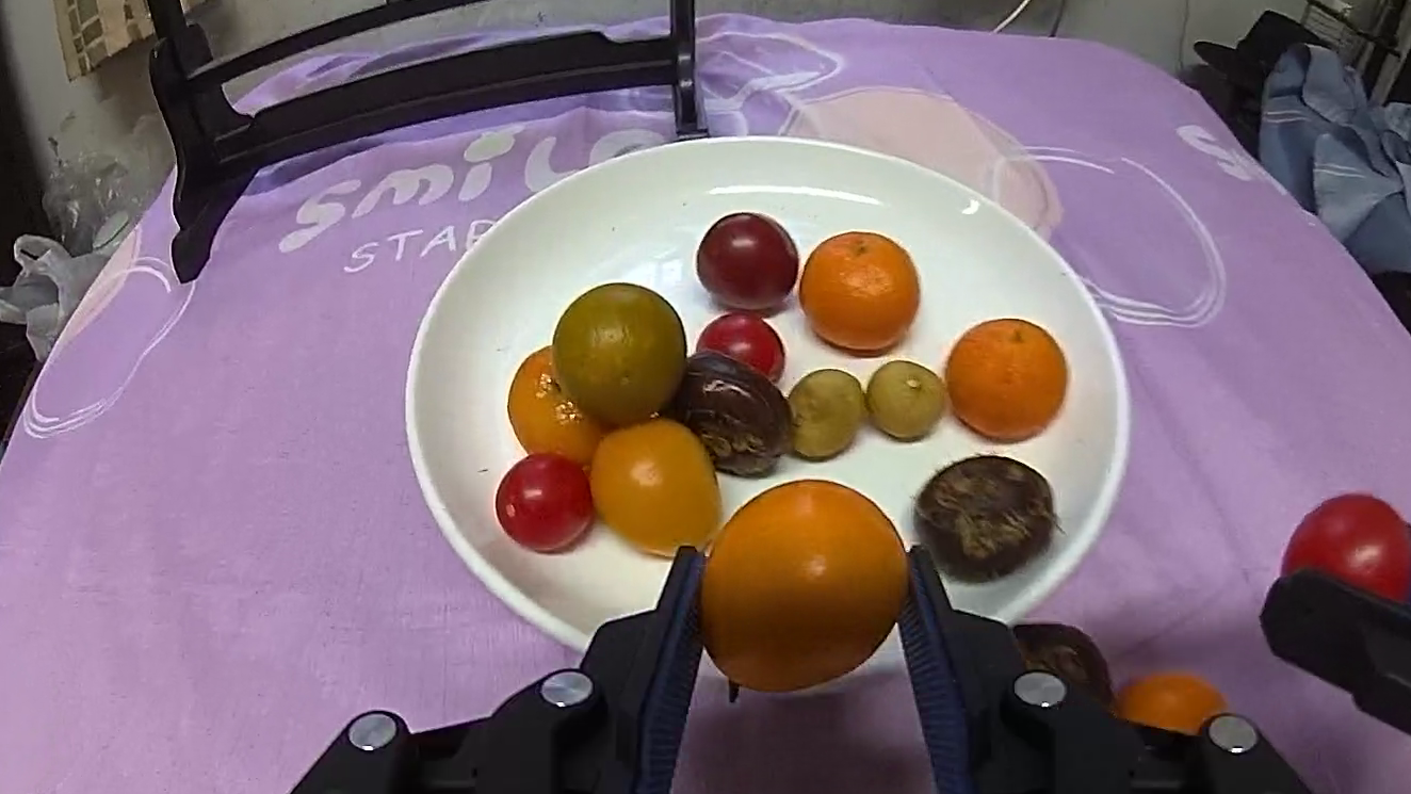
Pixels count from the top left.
Question: Poking the purple cloth at column 279, row 586 so it moves toward the image's vertical centre line: right or left side?
Answer: left

Question: Consider two claims. First: the dark fruit at column 984, row 514 is farther from the lens than the orange at column 807, row 567. Second: the orange at column 807, row 567 is farther from the lens than the dark fruit at column 984, row 514. Which one is correct, the first claim or the second claim?
Answer: the first claim

